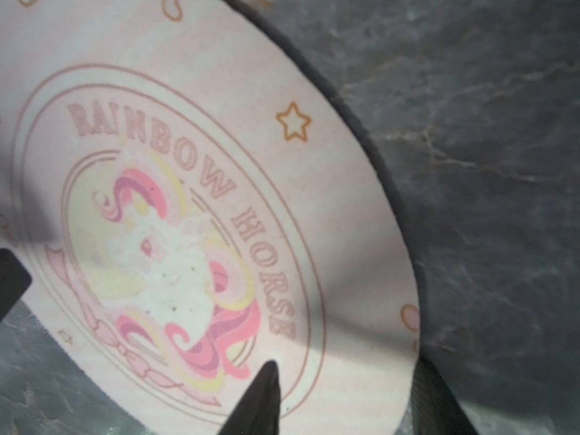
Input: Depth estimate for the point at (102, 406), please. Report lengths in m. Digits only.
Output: 0.196
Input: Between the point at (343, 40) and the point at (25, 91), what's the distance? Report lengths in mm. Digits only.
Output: 105
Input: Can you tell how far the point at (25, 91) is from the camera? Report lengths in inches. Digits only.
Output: 4.6
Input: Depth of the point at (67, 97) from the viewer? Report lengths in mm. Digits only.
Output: 110
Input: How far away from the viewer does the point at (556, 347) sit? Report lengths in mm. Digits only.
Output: 71
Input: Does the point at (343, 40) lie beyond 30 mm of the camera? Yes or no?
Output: Yes.
